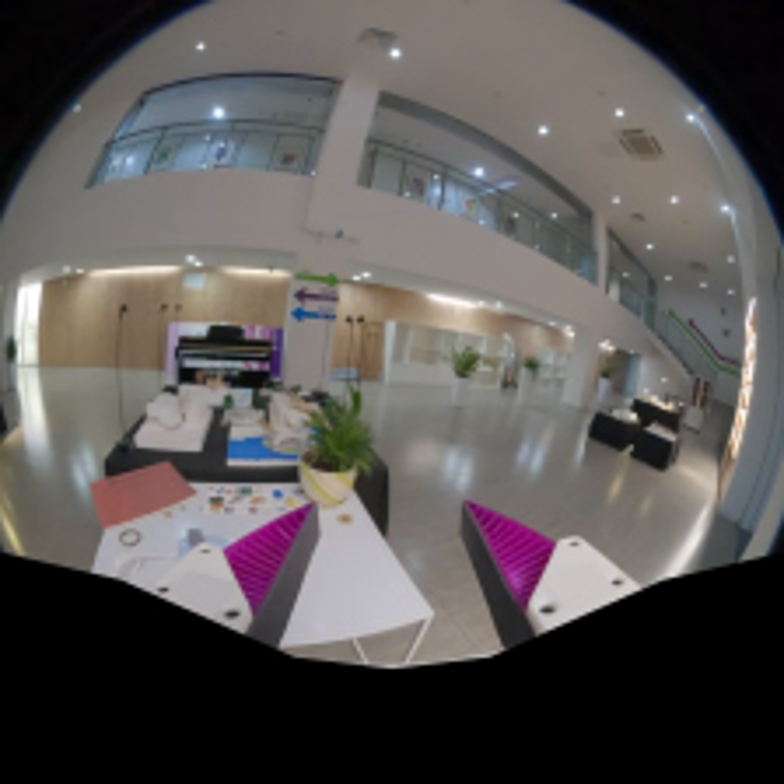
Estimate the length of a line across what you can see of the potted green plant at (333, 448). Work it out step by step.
Physical size ≈ 26.1 cm
Endpoints: (321, 411), (349, 494)
Apparent size = √((349 - 321)² + (494 - 411)²) = 88 px
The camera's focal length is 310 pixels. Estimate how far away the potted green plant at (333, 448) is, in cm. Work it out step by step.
Distance from the camera = focal length × physical size / apparent size = 310 × 26.1 / 88 = 91.9 cm
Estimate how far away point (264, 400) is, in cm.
182.4
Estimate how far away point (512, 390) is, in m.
8.062
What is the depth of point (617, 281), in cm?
651.3
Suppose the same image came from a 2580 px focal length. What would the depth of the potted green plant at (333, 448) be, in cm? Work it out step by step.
Distance from the camera = focal length × physical size / apparent size = 2580 × 26.1 / 88 = 765.2 cm
